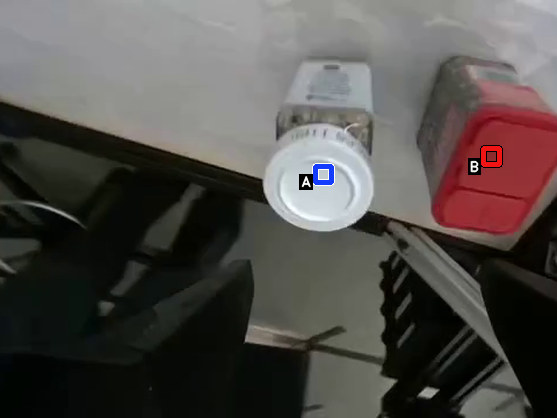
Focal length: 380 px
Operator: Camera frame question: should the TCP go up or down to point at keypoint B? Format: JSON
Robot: {"answer": "up"}
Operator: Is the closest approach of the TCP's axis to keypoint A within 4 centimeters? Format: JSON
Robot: {"answer": true}
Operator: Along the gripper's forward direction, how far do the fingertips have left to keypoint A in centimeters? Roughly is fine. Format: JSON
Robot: {"answer_cm": 5}
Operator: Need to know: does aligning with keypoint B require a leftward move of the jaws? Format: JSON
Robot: {"answer": false}
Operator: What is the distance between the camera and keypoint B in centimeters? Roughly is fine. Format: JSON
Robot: {"answer_cm": 17}
